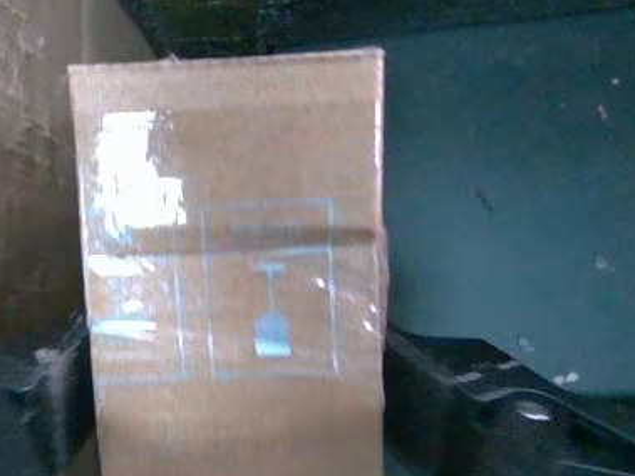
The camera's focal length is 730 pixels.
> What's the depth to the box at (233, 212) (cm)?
13.5
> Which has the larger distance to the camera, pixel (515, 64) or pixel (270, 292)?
pixel (515, 64)
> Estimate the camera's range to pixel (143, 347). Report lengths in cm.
13.5
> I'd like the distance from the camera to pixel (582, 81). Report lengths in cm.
33.7
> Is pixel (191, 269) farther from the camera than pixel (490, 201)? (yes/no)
no
